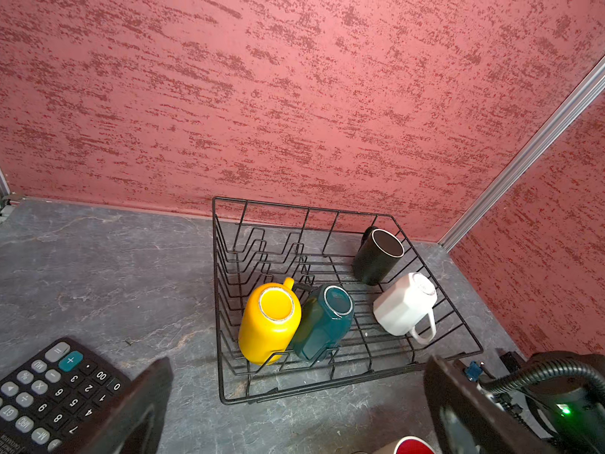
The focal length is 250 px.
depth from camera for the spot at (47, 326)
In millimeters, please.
352 mm
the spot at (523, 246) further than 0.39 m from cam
Yes
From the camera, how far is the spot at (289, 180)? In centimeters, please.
61.3 cm
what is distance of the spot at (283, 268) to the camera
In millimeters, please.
576 mm
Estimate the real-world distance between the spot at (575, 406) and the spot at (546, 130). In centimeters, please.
72.9 cm
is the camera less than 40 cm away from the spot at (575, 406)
Yes
